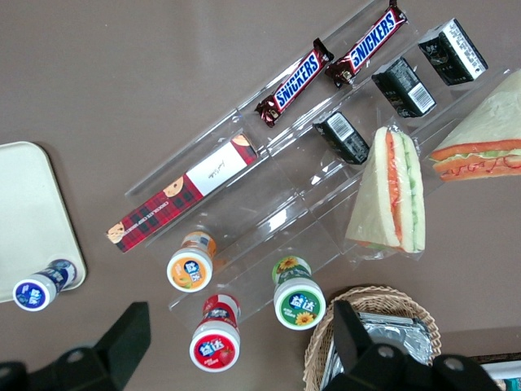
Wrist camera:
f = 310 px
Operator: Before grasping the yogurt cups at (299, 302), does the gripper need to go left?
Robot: no
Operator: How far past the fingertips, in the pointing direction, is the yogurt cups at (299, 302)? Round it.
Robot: 7 inches
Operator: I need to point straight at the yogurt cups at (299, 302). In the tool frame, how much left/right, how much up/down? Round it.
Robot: right: 2 inches, down: 3 inches
